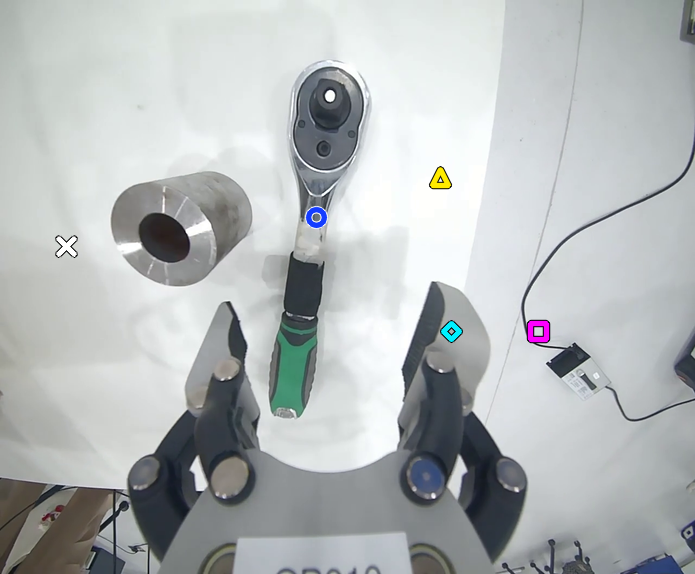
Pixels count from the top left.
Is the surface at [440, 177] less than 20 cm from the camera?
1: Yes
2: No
1
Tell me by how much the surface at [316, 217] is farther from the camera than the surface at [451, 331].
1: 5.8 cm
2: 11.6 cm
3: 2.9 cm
3
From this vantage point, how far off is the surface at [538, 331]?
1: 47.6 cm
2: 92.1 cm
2
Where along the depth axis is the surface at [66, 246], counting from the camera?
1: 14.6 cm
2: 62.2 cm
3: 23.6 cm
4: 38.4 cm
1
